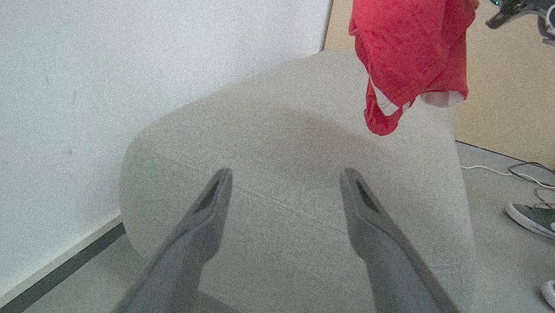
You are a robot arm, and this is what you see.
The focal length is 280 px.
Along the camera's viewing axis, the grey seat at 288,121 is 18.4 inches out.
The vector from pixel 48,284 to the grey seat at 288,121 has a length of 20.8 inches.
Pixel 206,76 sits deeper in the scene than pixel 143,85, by 6.8 inches.
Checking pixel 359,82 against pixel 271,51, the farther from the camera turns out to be pixel 271,51.
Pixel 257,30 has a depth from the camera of 33.6 inches.
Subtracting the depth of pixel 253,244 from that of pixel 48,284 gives 5.4 inches.
